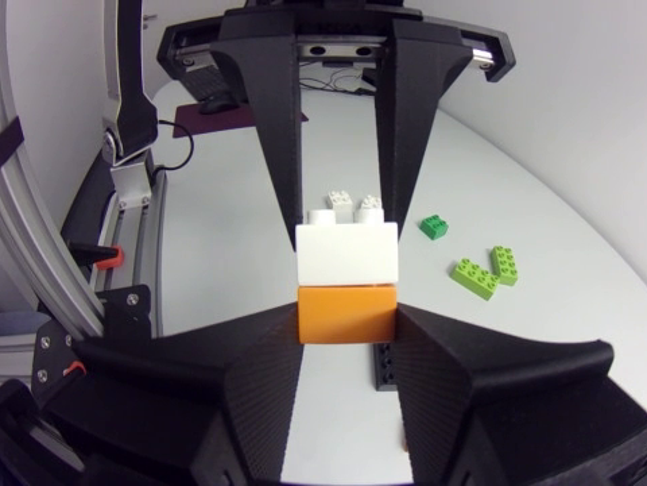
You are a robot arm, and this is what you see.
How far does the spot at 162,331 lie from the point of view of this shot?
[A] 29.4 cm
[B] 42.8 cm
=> A
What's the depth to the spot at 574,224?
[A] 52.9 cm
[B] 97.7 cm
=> A
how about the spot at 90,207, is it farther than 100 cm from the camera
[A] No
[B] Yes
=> B
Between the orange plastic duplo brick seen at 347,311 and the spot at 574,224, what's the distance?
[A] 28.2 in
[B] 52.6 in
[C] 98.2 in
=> A
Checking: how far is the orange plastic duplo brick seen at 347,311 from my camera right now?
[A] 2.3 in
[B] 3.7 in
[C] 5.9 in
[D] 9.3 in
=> B
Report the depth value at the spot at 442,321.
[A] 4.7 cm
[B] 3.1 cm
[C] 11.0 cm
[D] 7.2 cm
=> D
